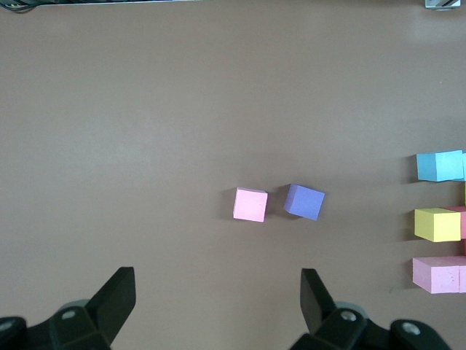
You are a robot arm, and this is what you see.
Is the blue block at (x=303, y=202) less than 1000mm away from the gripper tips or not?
Yes.
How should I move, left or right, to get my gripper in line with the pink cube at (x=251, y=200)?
Right.
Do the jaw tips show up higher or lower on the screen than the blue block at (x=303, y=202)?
Lower.
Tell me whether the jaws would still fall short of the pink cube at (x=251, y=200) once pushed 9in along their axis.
Yes.
